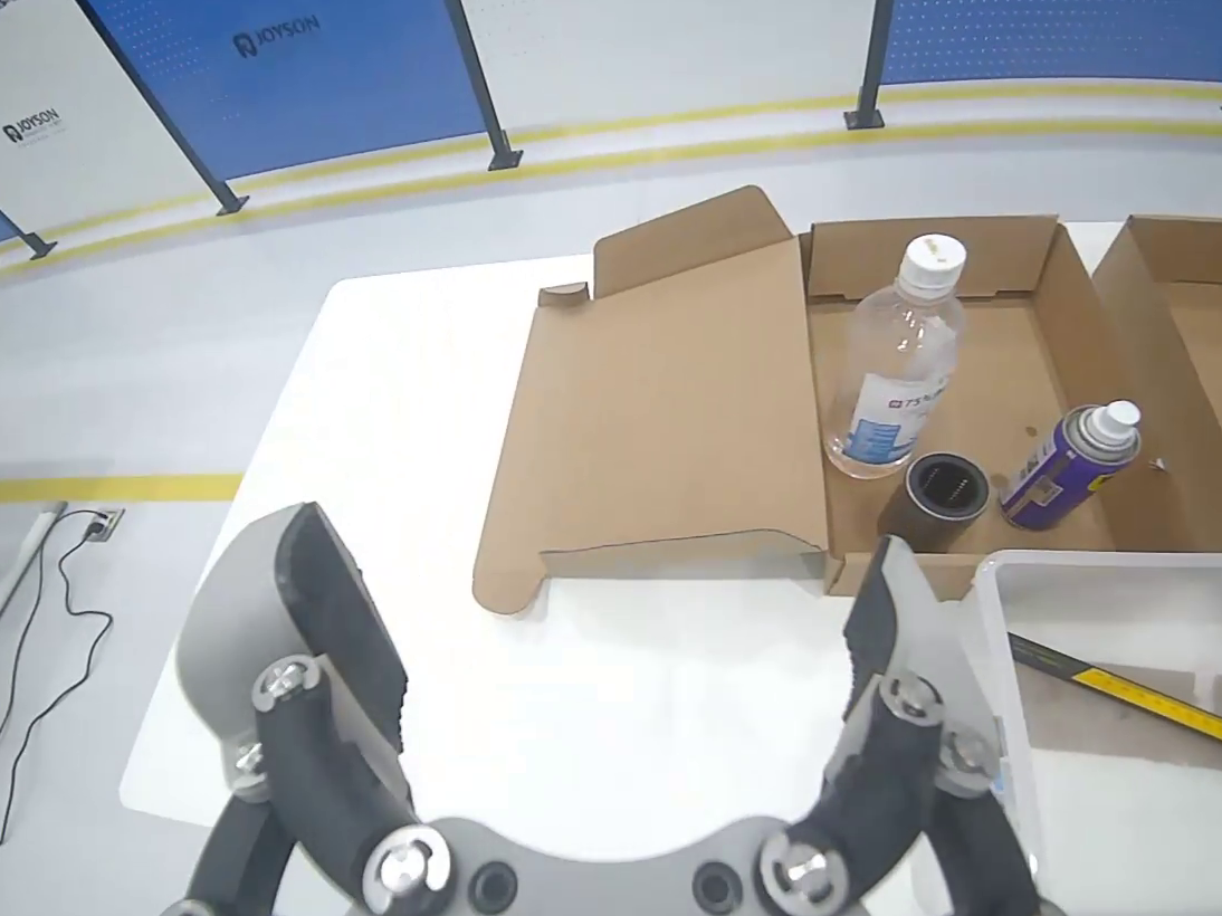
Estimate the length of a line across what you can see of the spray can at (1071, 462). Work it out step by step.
Real size ≈ 4.4 cm
Edge pixels: (1049, 435), (1094, 491)
Size in the image = √((1094 − 1049)² + (491 − 435)²) = 72 px
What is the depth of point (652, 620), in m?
0.40
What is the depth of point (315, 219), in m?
2.35
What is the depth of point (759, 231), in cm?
47.4
